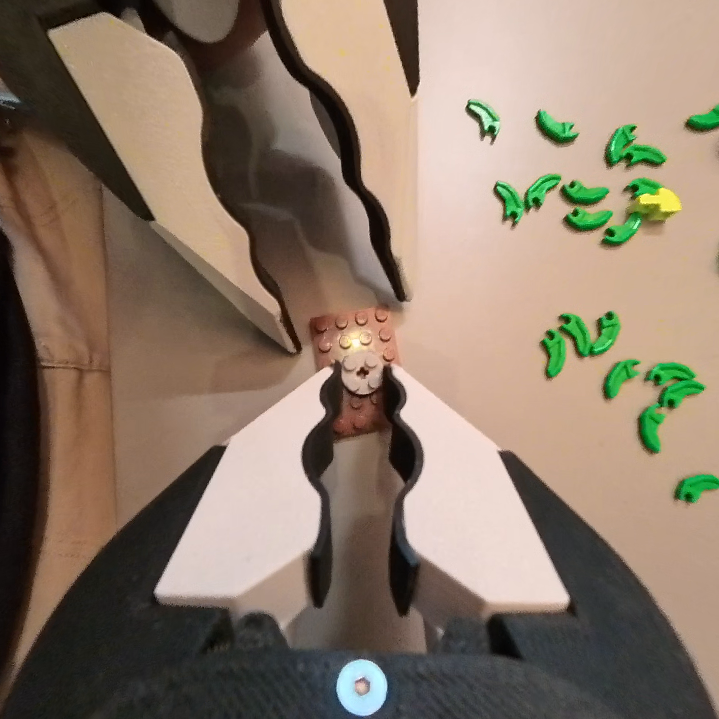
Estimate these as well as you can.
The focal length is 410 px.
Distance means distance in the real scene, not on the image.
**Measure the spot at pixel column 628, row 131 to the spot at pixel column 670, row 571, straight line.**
Around 17.9 centimeters, point to point.

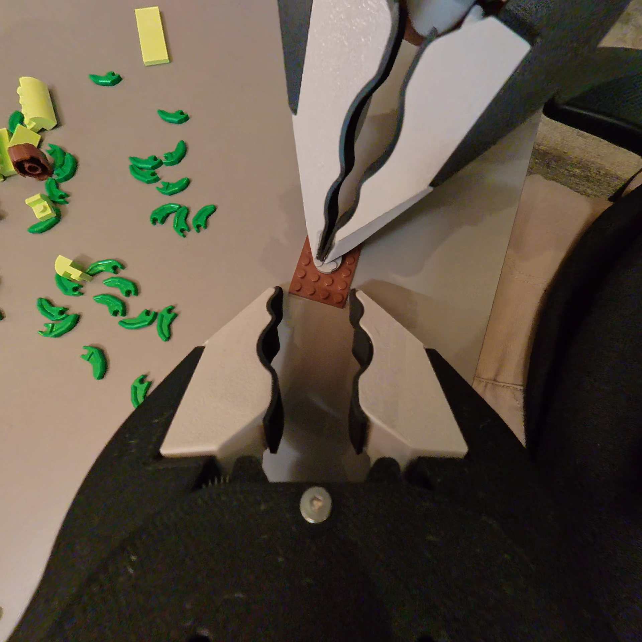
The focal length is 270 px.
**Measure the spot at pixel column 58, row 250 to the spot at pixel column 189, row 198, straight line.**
Around 7.8 centimeters, point to point.

